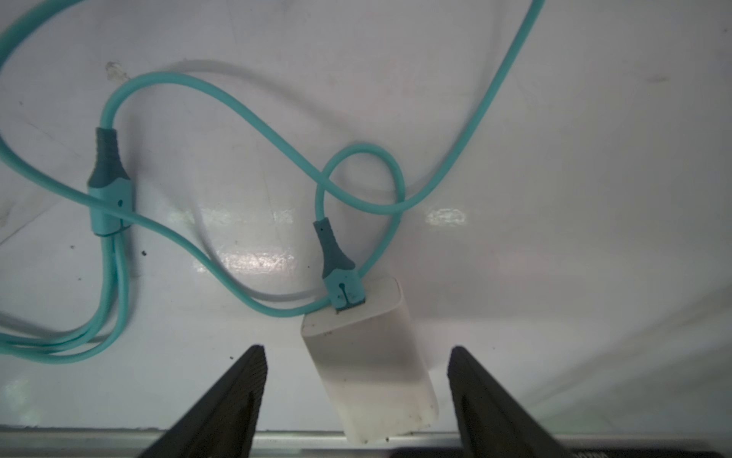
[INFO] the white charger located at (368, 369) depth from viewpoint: 105 millimeters
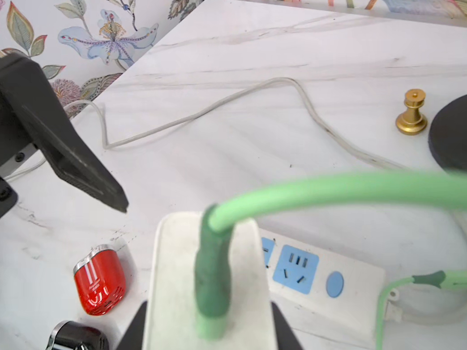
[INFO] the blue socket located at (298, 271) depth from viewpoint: 268 millimeters
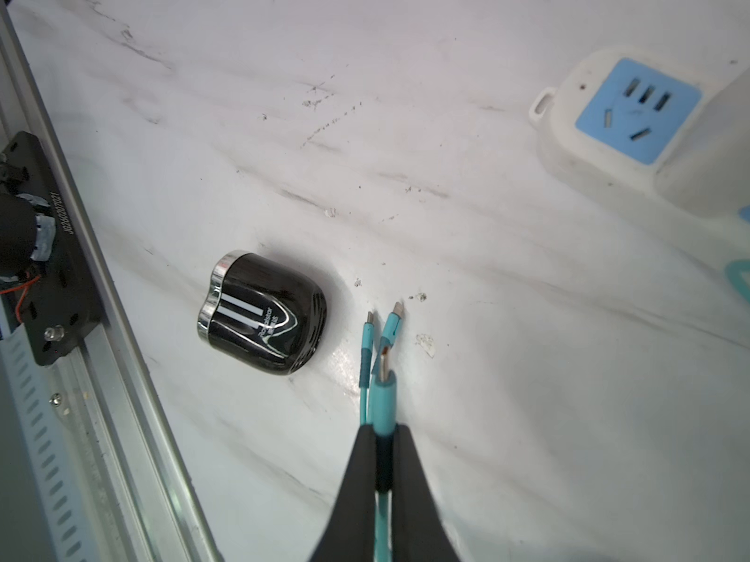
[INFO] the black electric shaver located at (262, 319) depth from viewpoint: 165 millimeters
